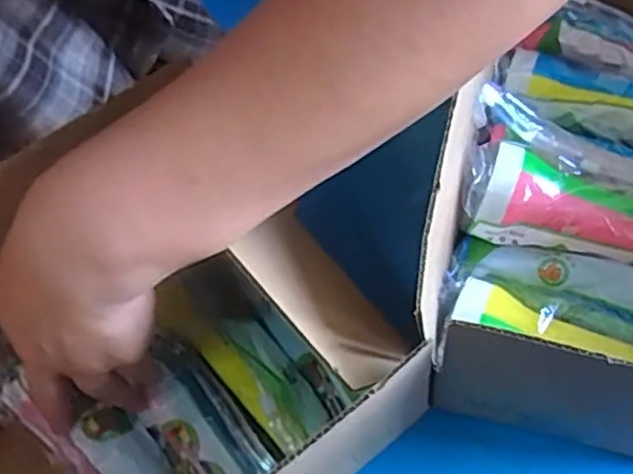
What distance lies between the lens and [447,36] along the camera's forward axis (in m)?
0.246

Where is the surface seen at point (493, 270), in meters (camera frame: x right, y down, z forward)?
(0.099, 0.018, 0.376)

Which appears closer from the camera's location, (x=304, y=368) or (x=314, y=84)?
(x=314, y=84)

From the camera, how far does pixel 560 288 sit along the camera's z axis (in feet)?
1.215

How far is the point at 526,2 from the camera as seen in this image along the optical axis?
0.249m

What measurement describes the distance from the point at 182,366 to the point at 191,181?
0.189 metres

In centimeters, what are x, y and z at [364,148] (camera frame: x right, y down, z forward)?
(2.1, -3.6, 28.9)

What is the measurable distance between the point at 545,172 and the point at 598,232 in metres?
0.046

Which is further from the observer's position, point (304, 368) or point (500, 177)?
point (304, 368)

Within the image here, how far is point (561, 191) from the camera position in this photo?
14.82 inches

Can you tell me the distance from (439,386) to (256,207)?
15.2cm

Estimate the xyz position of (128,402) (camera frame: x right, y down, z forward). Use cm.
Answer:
(-10.5, 9.6, 42.0)

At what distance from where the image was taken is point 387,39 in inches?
9.61

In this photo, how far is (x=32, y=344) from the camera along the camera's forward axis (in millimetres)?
342

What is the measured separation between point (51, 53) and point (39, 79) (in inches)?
0.88

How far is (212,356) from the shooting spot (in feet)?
1.428

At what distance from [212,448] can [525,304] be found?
7.59 inches

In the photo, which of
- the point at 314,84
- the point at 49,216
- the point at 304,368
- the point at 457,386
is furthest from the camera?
the point at 304,368

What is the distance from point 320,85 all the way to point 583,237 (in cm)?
19.3

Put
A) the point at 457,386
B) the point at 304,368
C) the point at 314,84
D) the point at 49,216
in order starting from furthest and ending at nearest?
the point at 304,368 > the point at 457,386 > the point at 49,216 > the point at 314,84

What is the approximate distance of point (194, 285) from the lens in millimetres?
444

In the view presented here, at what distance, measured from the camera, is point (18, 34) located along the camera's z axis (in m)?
0.408
